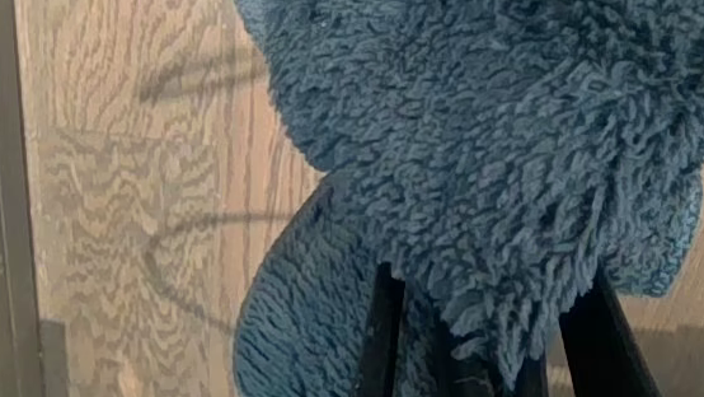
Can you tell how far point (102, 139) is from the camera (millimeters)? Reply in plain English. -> Point (102, 139) sits 512 mm from the camera.
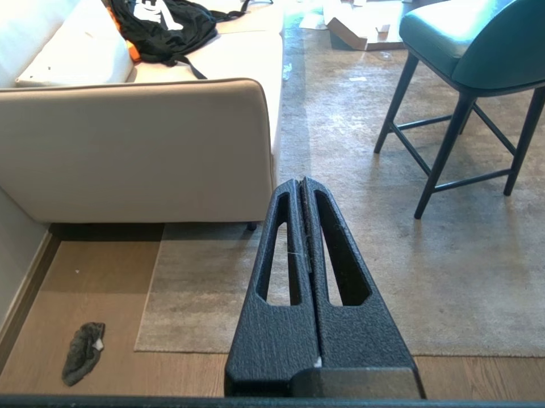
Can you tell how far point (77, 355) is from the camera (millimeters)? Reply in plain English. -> Point (77, 355) sits 1109 mm from the camera.
